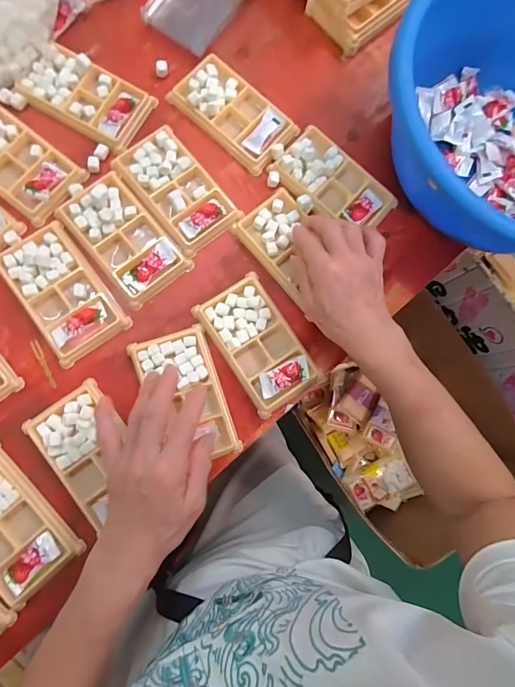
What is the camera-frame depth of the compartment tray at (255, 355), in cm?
40.2
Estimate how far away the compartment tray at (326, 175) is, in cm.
43.8
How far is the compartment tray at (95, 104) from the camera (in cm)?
42.2
